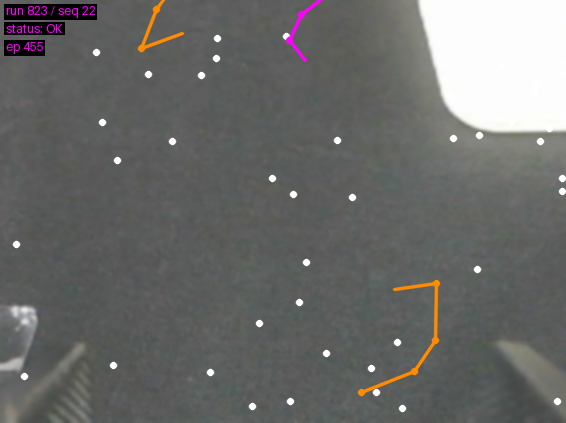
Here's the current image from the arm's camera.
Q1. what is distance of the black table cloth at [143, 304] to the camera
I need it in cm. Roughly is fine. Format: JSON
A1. {"value_cm": 40}

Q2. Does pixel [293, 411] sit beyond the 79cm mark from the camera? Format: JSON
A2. {"value": false}

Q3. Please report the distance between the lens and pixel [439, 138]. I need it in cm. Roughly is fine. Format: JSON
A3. {"value_cm": 49}

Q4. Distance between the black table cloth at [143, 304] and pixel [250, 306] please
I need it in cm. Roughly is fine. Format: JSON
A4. {"value_cm": 5}

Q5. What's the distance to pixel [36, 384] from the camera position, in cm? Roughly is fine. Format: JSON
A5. {"value_cm": 10}

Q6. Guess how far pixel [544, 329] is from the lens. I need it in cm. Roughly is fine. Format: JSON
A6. {"value_cm": 41}

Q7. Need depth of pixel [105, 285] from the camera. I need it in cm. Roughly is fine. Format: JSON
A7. {"value_cm": 41}

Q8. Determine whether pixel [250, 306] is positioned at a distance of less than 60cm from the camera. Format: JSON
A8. {"value": true}

